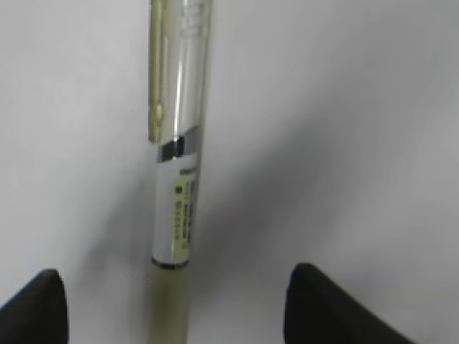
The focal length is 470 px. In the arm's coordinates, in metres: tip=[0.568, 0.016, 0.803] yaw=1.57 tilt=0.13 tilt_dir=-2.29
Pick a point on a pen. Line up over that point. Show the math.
Pen: pixel (178, 11)
Spot straight below the gripper: (182, 270)
Offset right in the picture ≈ -0.002 m
Offset up in the picture ≈ 0.070 m
Picture right, in the arm's axes = (cos(yaw), sin(yaw)) = (cos(1.57), sin(1.57)) = (0.001, 1.000)
Picture up, in the arm's axes = (-sin(yaw), cos(yaw)) = (-1.000, 0.001)
Move = offset right * picture right + offset up * picture up = -0.002 * (0.001, 1.000) + 0.070 * (-1.000, 0.001) = (-0.070, -0.002) m
Target = tip + move = (0.568, 0.016) + (-0.070, -0.002) = (0.498, 0.014) m
Distance to move = sqrt((-0.070)^2 + (-0.002)^2) = 0.070 m
Lined up before moving (within 0.02 m)? 0.070 >= 0.02, so no
